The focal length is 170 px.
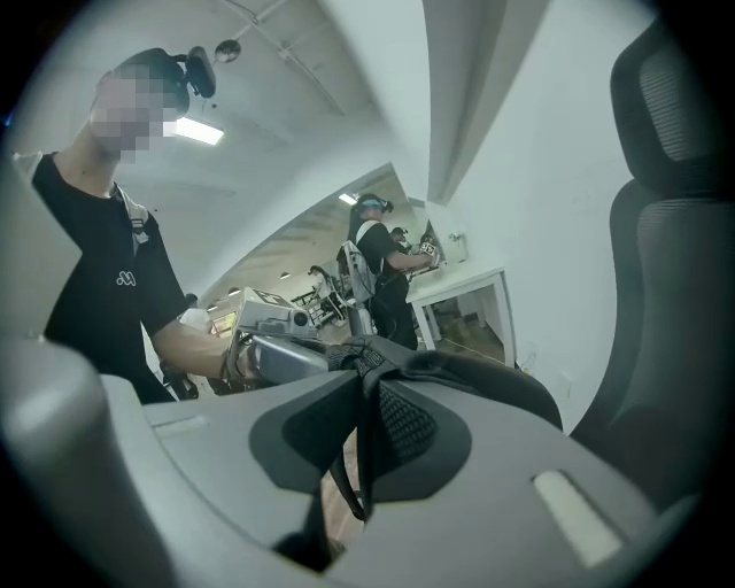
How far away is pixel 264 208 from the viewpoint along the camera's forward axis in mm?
2440

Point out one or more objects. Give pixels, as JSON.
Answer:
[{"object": "bag", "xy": [482, 385]}]

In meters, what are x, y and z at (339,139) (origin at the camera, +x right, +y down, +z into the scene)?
(-0.391, -2.003, 1.871)

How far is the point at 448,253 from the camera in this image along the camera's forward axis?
5.517ft

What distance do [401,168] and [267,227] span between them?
2236mm

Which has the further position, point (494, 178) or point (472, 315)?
point (472, 315)

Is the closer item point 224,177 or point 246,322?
point 246,322

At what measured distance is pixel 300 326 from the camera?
8.33 inches

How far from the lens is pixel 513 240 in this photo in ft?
2.007

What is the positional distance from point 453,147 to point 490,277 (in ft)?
2.463

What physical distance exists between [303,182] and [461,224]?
2145 millimetres

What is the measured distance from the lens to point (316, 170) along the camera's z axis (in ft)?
6.824

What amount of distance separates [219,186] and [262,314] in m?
3.508

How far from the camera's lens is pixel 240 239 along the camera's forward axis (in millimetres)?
2739

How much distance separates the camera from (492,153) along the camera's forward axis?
0.472 m

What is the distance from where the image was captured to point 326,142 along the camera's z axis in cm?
191.8

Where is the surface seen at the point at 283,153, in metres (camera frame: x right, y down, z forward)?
(-1.292, -2.059, 2.061)

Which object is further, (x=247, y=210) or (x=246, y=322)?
(x=247, y=210)
